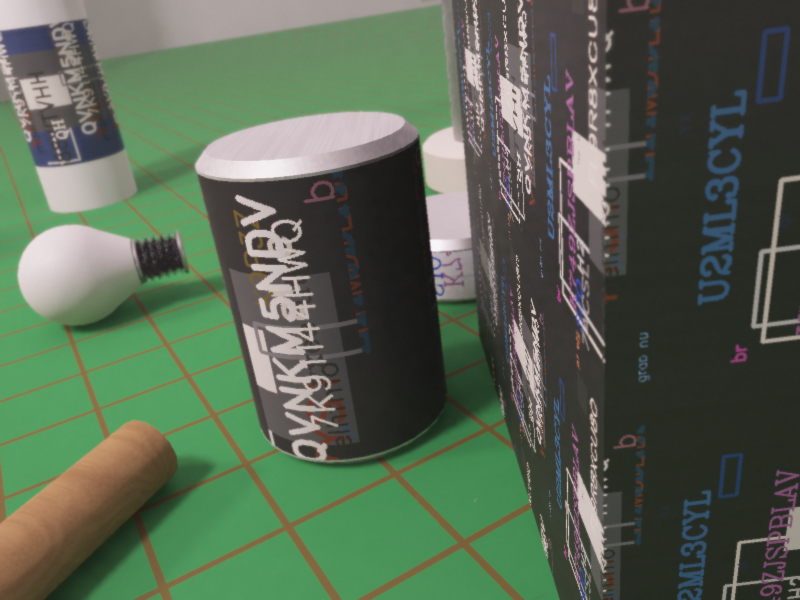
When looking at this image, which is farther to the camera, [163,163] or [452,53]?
[163,163]

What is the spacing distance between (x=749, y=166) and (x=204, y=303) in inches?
13.17

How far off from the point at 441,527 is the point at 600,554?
0.090 meters

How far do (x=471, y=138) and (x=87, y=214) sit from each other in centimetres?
45.1

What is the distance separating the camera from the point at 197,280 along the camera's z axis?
424mm

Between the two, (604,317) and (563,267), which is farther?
(563,267)

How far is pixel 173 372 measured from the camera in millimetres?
323

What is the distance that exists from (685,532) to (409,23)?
226.8 centimetres

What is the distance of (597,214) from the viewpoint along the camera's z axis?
0.339ft

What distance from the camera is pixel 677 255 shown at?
0.336 ft

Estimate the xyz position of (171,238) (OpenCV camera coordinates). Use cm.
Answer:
(-12.6, -3.4, 38.5)

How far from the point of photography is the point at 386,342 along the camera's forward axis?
0.227 meters

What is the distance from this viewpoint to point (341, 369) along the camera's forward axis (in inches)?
8.89

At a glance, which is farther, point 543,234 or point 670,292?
point 543,234

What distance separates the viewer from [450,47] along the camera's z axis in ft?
1.604

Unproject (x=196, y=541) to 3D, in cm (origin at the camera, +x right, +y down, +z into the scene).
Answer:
(-6.5, 7.7, 22.1)

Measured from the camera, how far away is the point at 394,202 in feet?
0.702
